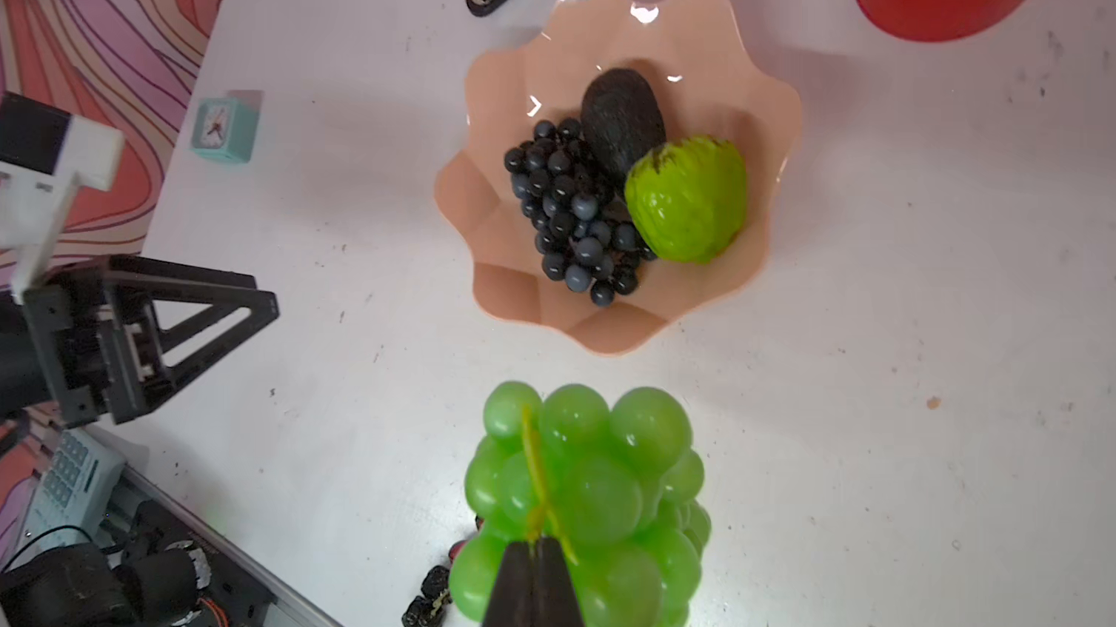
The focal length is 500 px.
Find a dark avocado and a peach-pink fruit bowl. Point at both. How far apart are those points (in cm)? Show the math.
Dark avocado: pixel (620, 117), depth ~ 34.4 cm
Peach-pink fruit bowl: pixel (520, 294), depth ~ 36.7 cm
Difference across the image ~ 13.5 cm
Depth difference = 36.7 - 34.4 = 2.3 cm
Straight-line distance = sqrt(difference across the image**2 + depth difference**2) = sqrt(13.5**2 + 2.3**2) = 13.7 cm
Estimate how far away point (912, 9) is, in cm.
32.0
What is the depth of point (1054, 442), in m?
0.29
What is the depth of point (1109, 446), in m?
0.28
